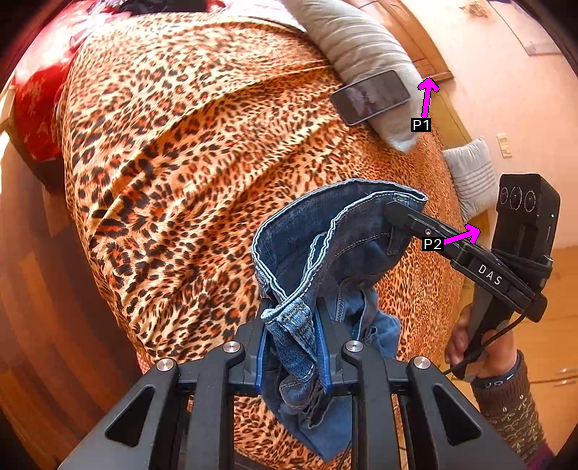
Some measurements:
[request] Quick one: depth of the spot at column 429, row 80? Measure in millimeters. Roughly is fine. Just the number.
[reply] 1014
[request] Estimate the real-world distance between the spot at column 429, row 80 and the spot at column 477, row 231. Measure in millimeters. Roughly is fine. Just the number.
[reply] 1226
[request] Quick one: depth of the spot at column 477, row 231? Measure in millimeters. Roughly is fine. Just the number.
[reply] 1346
